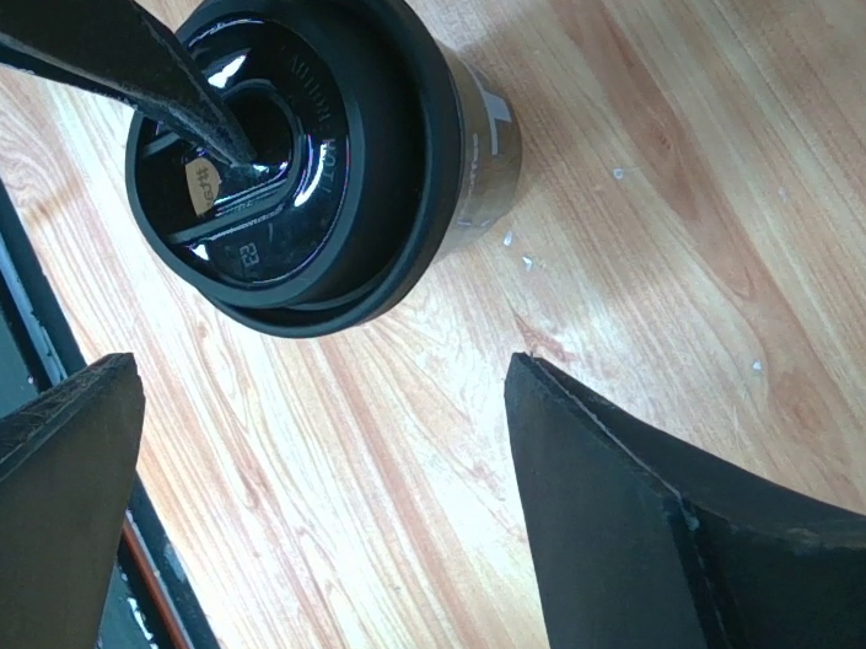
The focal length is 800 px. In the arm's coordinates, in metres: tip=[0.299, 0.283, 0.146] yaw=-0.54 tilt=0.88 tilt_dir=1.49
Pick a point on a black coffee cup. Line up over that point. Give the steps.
Black coffee cup: pixel (304, 232)
Where the gripper would land: (514, 288)
Gap right in the picture ≈ -0.017 m
Gap up in the picture ≈ 0.024 m
Picture right, in the arm's axes = (cos(yaw), sin(yaw)) = (cos(-0.54), sin(-0.54)) = (0.858, -0.514)
Picture up, in the arm's axes = (-sin(yaw), cos(yaw)) = (0.514, 0.858)
Move = gap right × picture right + gap up × picture up = -0.017 × (0.858, -0.514) + 0.024 × (0.514, 0.858) = (-0.002, 0.029) m
Goal = tip + move = (0.299, 0.283) + (-0.002, 0.029) = (0.297, 0.312) m
Distance to move = √((-0.002)² + 0.029²) = 0.029 m
Lined up to begin with (within 0.02 m)? 0.029 ≥ 0.02, so no
